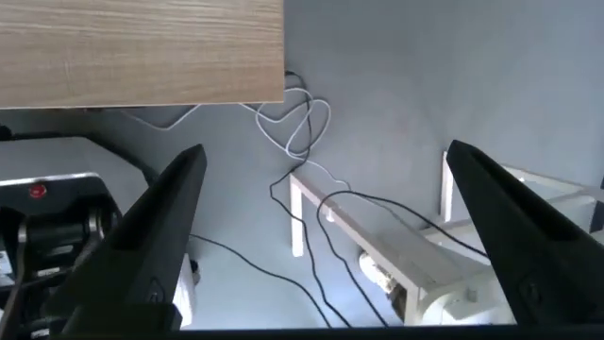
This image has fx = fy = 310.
Query: For this image, determine the depth of point (404,164). Report lengths in metres. Tell me briefly.
Result: Roughly 1.38 m.
Query: farther from camera: point (374,89) or point (121,59)? Tell me briefly.
Result: Point (374,89) is further.
Query: Distance of point (206,232) from the lens, in metres? Tell me briefly.
Result: 1.14 m.
Query: camera to point (342,169) longer than camera to point (29,52)?
Result: yes
Query: Work out how far point (342,121) is from the camera's viewpoint. Report lengths in metres. Tell me briefly.
Result: Depth: 1.23 m.
Query: Based on this photo, what's the distance between point (342,121) and point (342,169), in metres? Tell me briefly.
Result: It's about 0.20 m.
